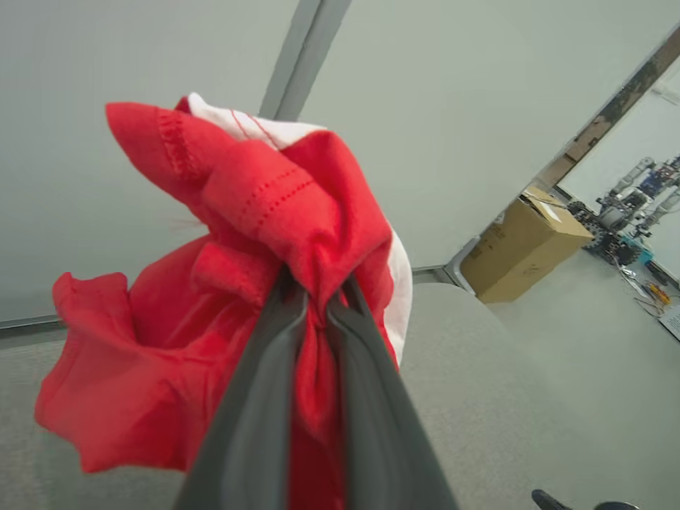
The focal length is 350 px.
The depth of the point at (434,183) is 80.7 centimetres.
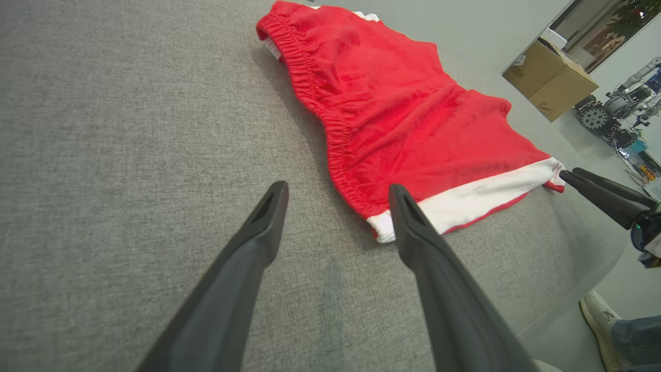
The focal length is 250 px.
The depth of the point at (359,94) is 18.3 centimetres.
